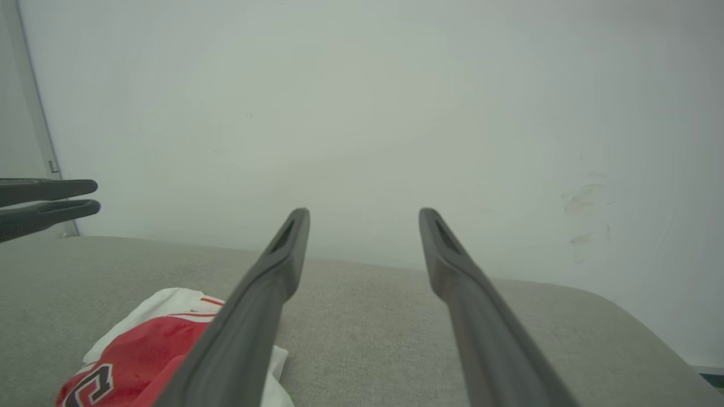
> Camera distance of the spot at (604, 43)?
Close to 19.4 inches.
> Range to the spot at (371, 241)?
26.9 inches or so.
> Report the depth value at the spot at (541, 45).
20.2 inches.
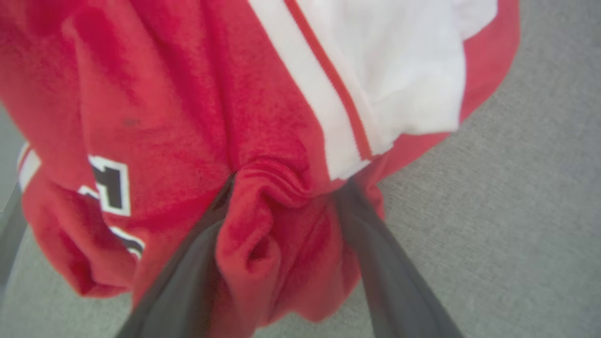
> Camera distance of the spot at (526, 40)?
Close to 3.6 inches.
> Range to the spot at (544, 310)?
4.0 inches or so.
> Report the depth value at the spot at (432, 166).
3.8 inches.
